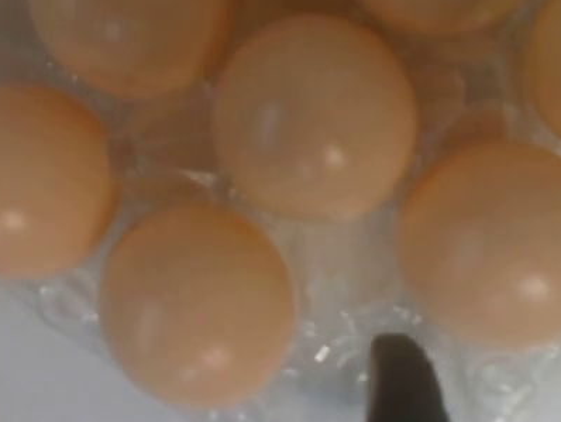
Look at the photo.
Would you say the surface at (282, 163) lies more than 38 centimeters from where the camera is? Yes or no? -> No
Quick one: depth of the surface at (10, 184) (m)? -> 0.177
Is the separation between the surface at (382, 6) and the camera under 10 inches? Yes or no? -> Yes
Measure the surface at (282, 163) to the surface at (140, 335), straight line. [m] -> 0.046
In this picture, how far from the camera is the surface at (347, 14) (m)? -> 0.197
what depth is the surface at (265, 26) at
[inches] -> 7.8
